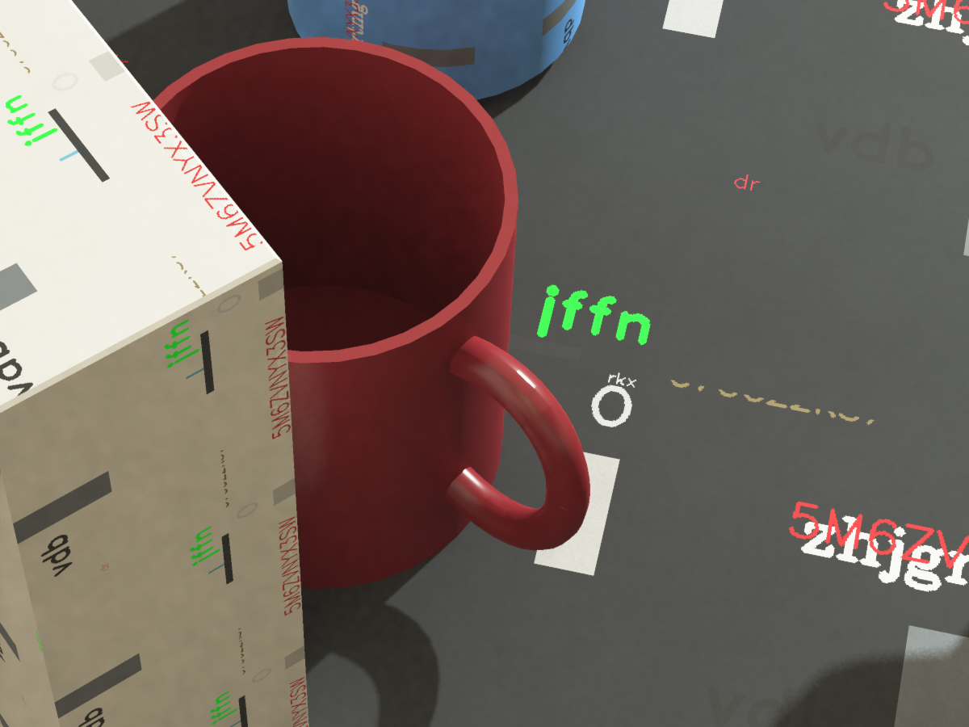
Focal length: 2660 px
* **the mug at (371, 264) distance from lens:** 68 cm
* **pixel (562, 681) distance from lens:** 64 cm
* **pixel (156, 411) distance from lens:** 47 cm
